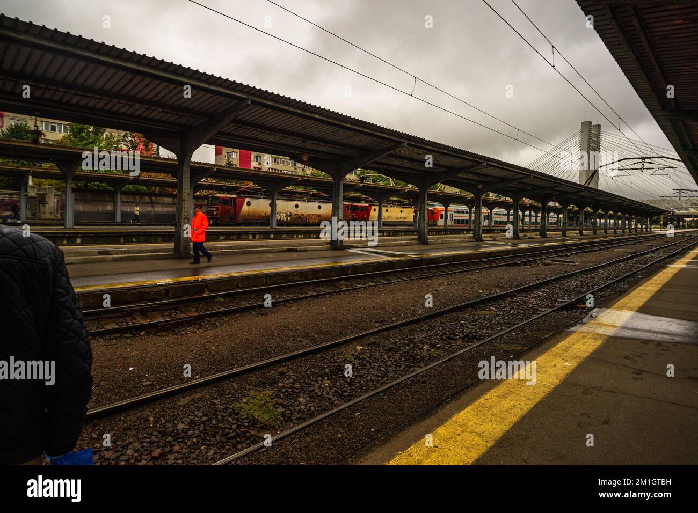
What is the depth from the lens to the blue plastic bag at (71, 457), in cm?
155.0
